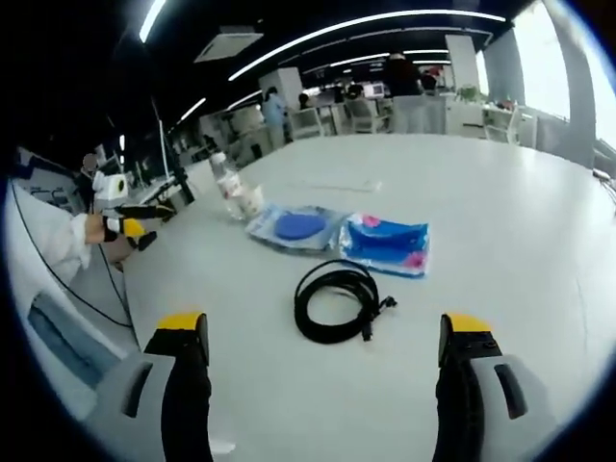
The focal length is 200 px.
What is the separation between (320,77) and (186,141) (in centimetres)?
370.5

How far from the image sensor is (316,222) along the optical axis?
0.388 meters

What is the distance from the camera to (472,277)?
209mm

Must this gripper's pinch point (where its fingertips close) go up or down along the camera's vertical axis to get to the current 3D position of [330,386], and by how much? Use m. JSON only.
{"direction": "down", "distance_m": 0.107}

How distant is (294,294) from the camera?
0.274 m

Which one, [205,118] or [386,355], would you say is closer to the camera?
[386,355]

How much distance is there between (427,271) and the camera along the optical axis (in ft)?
0.800

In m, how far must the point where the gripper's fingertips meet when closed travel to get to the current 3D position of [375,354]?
0.106

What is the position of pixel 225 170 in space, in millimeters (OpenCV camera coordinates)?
(-222, -131, 441)

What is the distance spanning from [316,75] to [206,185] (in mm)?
2699

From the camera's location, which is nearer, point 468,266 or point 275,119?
point 468,266

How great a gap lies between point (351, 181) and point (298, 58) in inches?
229.77

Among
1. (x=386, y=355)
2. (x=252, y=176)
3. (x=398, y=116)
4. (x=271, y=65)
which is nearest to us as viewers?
(x=386, y=355)

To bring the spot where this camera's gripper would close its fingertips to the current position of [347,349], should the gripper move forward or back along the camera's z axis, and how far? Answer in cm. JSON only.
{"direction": "forward", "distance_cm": 6.2}

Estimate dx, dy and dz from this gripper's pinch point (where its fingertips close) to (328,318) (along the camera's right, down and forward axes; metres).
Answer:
(0.001, 0.057, 0.103)

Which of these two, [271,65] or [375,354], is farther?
[271,65]

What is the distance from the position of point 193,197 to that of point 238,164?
13.696 ft

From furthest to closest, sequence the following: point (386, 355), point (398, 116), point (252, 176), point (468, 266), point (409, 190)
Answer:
point (398, 116) > point (252, 176) > point (409, 190) > point (468, 266) > point (386, 355)

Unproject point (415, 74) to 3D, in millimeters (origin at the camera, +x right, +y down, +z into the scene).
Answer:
(1150, -1797, 1724)

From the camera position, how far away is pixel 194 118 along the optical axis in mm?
4061

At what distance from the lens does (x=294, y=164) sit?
793 mm

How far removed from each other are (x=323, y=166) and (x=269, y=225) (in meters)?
0.339

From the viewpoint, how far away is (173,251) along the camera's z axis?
463 millimetres

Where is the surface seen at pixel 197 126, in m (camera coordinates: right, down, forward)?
(-3.157, -2.591, 4.189)

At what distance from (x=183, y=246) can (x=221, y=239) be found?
0.143 m

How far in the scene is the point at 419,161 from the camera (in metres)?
0.547

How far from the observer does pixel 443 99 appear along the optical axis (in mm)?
1034
